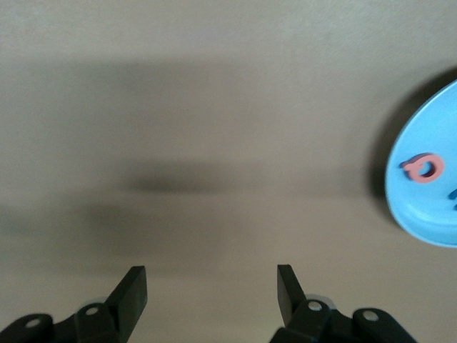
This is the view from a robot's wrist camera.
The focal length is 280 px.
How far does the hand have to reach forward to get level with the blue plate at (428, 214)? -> I'd say 14.5 centimeters.
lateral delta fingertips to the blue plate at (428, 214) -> That's 23.8 centimeters to the right.
